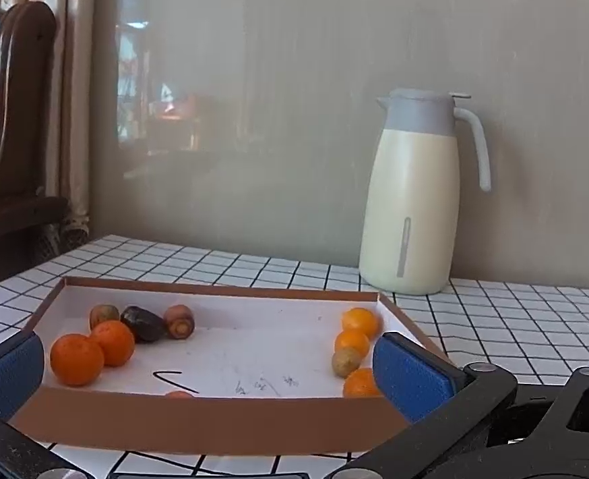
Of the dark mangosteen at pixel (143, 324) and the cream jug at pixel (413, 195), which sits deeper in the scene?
the cream jug

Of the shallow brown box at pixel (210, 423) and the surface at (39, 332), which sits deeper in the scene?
the surface at (39, 332)

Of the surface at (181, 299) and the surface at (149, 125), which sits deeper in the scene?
the surface at (149, 125)

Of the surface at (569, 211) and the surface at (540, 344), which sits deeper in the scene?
the surface at (569, 211)

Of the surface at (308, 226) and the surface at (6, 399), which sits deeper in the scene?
the surface at (308, 226)

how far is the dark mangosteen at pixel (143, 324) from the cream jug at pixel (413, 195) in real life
390 mm

